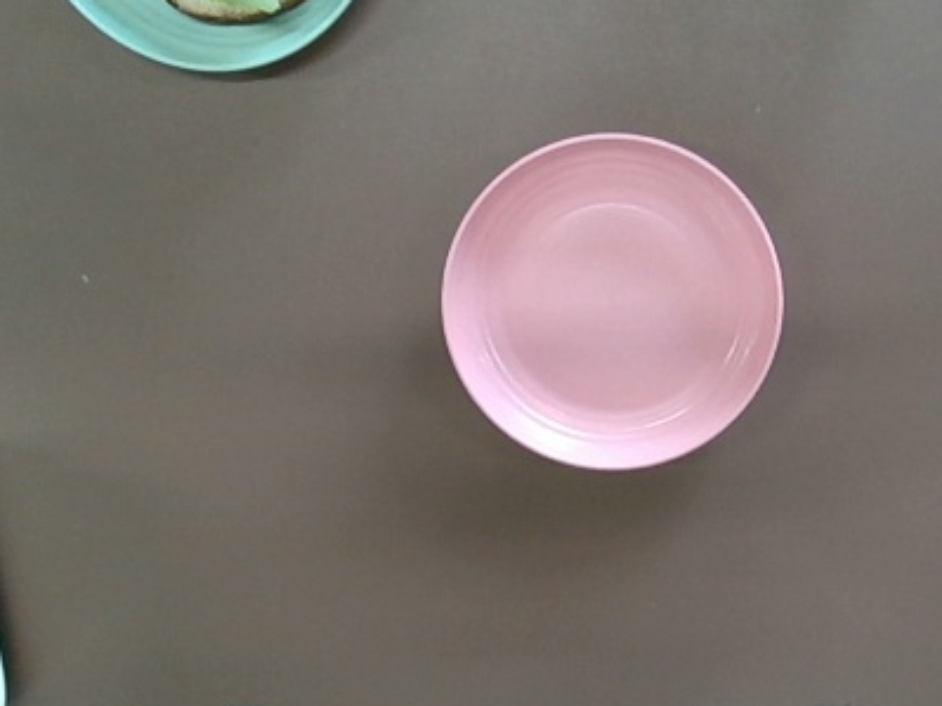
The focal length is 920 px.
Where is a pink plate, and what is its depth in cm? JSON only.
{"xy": [612, 289], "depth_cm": 55.4}
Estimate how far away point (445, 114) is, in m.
0.530
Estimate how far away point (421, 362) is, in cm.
56.9
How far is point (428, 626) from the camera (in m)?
0.615
